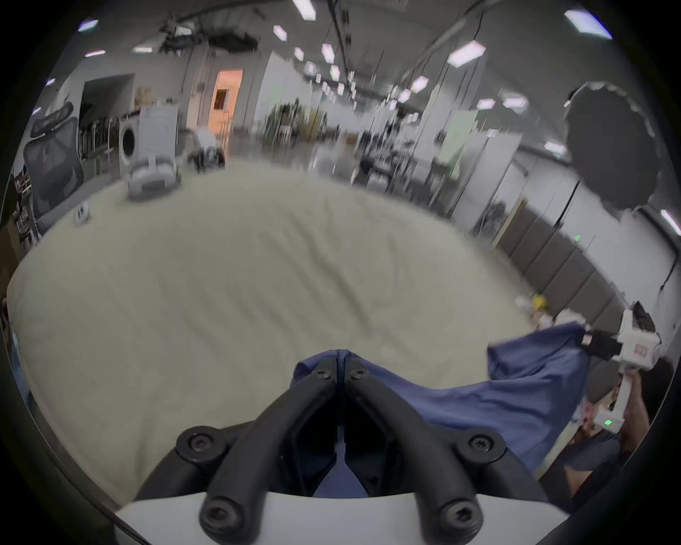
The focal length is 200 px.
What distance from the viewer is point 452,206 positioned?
322.1 centimetres

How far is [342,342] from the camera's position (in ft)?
0.922

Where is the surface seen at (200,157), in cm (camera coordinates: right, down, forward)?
(-59.1, -48.6, 61.5)

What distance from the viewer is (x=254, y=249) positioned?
0.373 m

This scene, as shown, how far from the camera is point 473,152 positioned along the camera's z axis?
2.721 metres

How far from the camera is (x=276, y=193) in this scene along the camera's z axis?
2.021ft

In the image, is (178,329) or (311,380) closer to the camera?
(311,380)

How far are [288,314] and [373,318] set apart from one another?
0.142 m

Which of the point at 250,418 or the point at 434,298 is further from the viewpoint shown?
the point at 434,298

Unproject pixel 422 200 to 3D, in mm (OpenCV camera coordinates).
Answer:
(1695, -1510, 3804)

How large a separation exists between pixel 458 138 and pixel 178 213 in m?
4.433

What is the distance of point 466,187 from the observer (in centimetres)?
283.0

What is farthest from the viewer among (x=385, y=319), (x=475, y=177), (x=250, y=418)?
(x=475, y=177)

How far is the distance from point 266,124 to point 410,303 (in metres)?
6.816

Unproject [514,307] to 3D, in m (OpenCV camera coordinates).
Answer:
(0.640, 0.127, 0.555)

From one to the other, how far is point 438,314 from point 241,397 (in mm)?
394

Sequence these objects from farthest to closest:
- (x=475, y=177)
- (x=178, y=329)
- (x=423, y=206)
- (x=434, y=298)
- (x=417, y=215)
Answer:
(x=423, y=206), (x=475, y=177), (x=417, y=215), (x=434, y=298), (x=178, y=329)

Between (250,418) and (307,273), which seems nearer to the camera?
(250,418)

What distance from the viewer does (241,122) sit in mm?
4642

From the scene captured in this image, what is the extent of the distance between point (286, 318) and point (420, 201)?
409.4 cm

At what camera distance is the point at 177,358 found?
17.7 cm

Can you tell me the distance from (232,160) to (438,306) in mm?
1082

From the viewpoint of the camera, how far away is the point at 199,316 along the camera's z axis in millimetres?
232
